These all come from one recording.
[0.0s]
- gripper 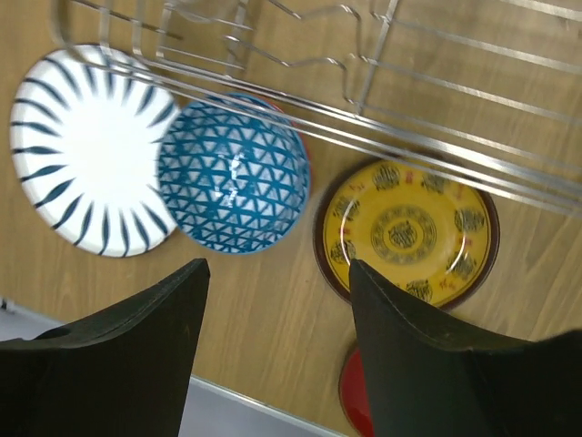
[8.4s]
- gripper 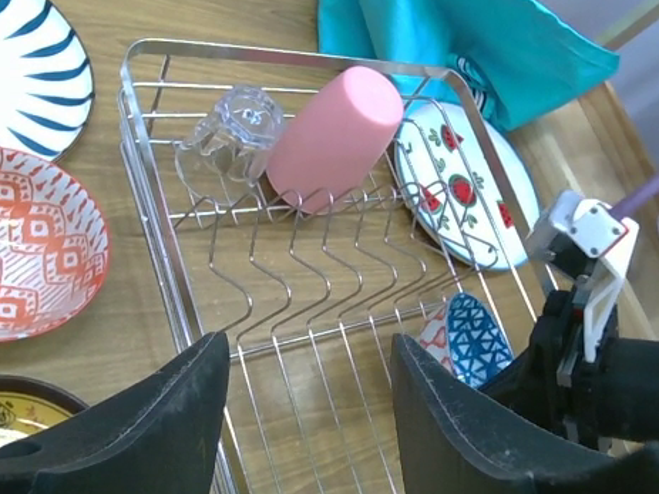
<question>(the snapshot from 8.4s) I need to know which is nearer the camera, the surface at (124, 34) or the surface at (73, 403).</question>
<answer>the surface at (73, 403)</answer>
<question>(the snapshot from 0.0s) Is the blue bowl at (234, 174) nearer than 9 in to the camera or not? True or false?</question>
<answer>false</answer>
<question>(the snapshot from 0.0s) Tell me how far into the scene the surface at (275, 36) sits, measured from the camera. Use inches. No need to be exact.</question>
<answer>12 in</answer>
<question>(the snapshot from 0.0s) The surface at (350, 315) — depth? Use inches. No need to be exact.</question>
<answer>14 in</answer>
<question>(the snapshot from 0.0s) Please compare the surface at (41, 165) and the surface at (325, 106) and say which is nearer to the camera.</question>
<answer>the surface at (325, 106)</answer>
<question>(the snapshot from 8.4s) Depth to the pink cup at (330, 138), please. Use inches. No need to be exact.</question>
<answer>16 in</answer>
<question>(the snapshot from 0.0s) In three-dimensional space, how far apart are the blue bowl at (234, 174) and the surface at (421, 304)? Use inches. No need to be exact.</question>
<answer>9 in</answer>
